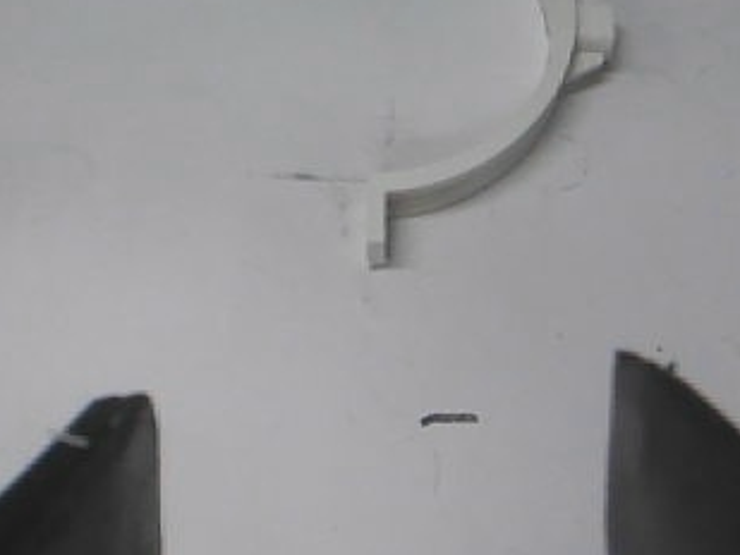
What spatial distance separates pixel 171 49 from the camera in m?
0.36

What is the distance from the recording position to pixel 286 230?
34.6 centimetres

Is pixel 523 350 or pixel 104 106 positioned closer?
pixel 523 350

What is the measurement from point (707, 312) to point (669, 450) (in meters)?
0.25

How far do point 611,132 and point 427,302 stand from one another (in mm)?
78

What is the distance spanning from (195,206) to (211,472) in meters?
0.08

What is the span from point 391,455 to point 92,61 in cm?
15.3

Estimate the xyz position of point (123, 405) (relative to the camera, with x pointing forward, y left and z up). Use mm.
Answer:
(112, 23, -12)

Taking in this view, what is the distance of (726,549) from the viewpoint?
0.287 ft

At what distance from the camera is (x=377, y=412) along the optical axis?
328 mm

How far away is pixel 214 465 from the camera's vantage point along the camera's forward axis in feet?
1.06

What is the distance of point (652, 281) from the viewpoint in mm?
340

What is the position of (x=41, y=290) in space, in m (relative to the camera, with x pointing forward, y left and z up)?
(0.339, 0.094, -0.004)

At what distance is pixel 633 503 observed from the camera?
0.11 meters

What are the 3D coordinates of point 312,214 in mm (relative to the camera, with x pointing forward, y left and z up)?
(347, 17, 19)

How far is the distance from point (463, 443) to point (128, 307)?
10.1 cm

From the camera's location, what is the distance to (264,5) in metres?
0.37

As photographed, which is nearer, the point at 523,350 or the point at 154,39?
the point at 523,350

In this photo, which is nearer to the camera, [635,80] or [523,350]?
[523,350]

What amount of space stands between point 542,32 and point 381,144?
2.54 inches

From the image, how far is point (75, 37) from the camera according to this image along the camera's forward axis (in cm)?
36.6
